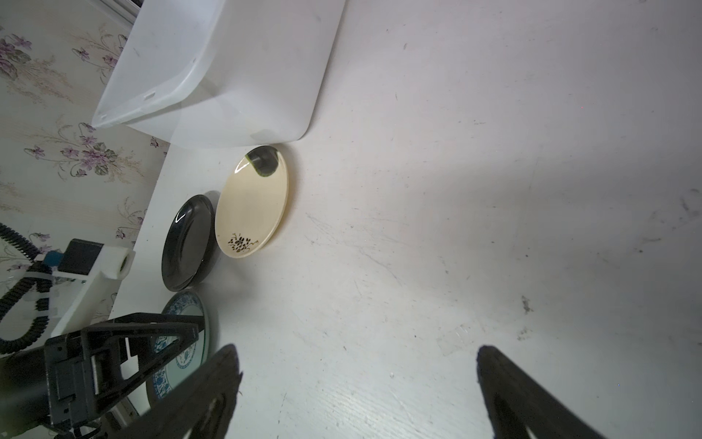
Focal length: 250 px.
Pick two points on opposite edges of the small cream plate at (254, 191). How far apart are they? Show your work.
Physical size ~ 15.0 cm
Edge pixels: (235, 257), (269, 145)
Size in pixels = sqrt((269 - 235)**2 + (257 - 145)**2) = 117 px
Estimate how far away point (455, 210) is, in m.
0.20
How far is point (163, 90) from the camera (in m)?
0.23
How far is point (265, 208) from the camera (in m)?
0.34
